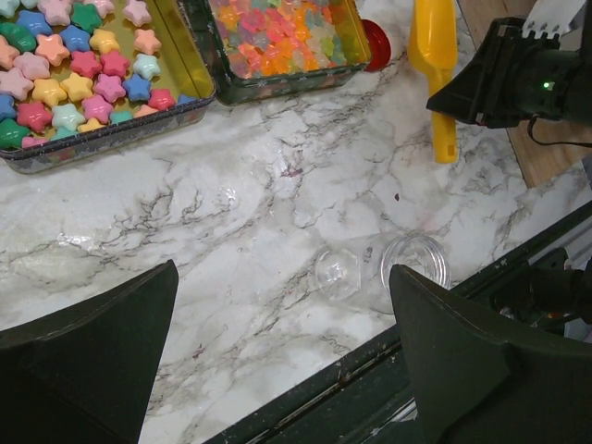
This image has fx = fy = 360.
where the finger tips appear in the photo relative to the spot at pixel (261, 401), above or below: above
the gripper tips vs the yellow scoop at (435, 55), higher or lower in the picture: lower
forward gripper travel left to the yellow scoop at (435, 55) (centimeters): 35.3
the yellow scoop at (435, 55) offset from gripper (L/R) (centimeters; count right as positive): +17.1
